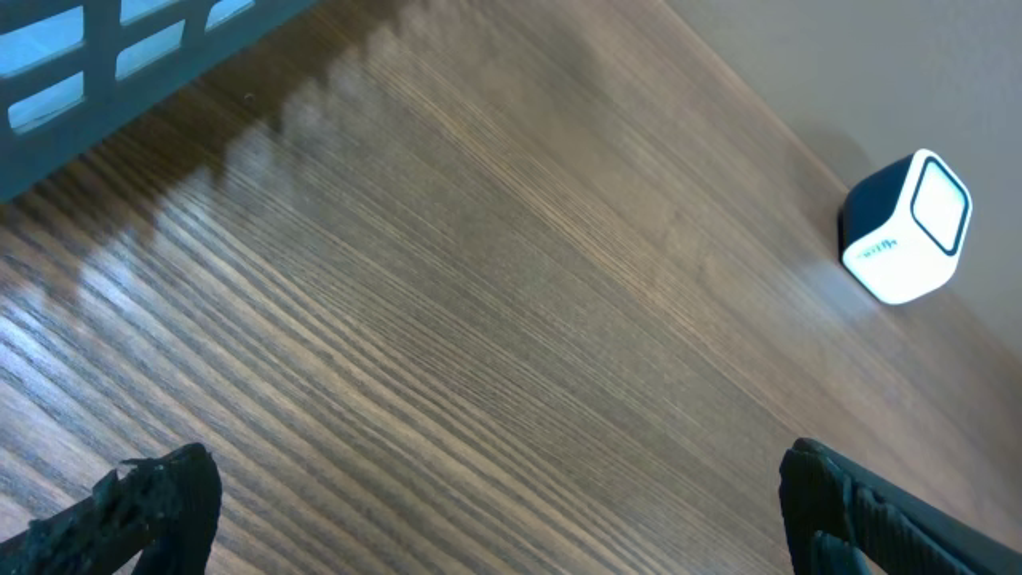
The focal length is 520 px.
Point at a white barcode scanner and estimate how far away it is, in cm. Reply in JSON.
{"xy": [903, 221], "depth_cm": 45.6}
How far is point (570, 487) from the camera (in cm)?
23.1
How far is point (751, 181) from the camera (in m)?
0.463
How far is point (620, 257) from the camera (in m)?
0.317
